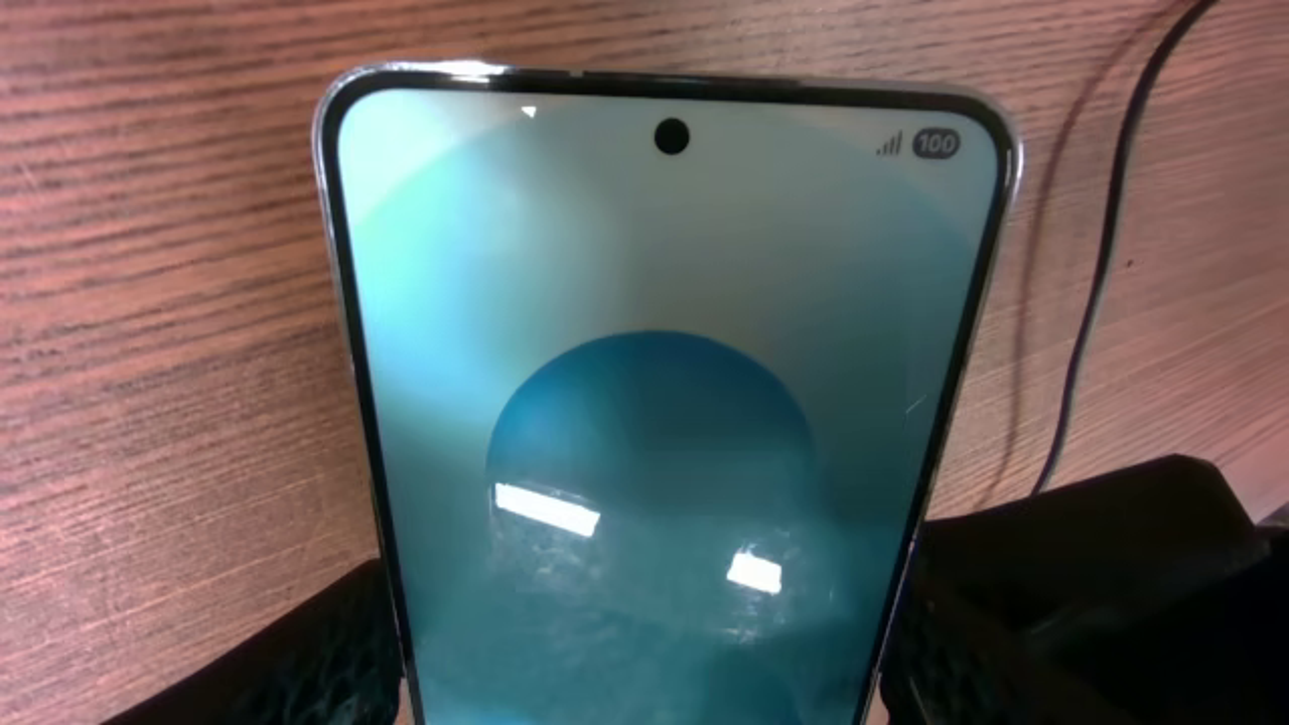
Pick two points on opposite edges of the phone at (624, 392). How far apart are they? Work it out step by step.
Physical size ≈ 6.9 cm
Edges: (359, 392), (955, 392)
Apparent size = 955 − 359 = 596 px
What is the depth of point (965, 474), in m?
0.251
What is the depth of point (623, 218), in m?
0.067
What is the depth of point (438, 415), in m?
0.077
